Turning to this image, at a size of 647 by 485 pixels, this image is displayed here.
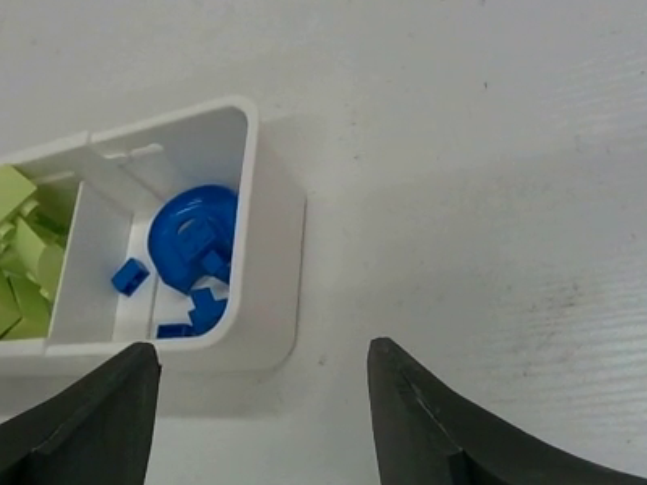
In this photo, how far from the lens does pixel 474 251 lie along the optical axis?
242 mm

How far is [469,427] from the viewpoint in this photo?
91 millimetres

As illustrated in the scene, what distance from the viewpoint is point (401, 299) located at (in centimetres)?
24.7

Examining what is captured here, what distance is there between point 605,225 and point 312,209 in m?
0.12

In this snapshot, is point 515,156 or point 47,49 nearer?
point 515,156

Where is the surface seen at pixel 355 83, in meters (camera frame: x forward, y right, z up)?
(0.298, 0.014, 0.073)

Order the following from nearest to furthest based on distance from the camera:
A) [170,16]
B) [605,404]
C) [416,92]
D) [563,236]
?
[605,404] → [563,236] → [416,92] → [170,16]

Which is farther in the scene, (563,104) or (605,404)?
(563,104)

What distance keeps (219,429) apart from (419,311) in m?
0.10

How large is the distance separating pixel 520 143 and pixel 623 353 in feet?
0.29

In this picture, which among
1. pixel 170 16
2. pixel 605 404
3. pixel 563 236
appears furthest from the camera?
pixel 170 16

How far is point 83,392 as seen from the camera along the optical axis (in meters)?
0.11

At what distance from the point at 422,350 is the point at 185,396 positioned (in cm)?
10.7

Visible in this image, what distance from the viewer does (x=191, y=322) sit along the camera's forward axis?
0.930 ft

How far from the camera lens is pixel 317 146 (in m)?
0.29

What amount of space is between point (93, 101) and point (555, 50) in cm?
26.3

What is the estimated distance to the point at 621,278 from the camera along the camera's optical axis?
216 millimetres

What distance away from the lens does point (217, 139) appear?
26.4cm

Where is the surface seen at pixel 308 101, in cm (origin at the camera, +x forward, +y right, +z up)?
(30.7, -0.8, 6.7)

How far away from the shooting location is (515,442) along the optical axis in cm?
8.6

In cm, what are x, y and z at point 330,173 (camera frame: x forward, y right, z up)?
(28.5, 0.3, 3.0)

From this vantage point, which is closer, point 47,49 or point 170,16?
point 170,16
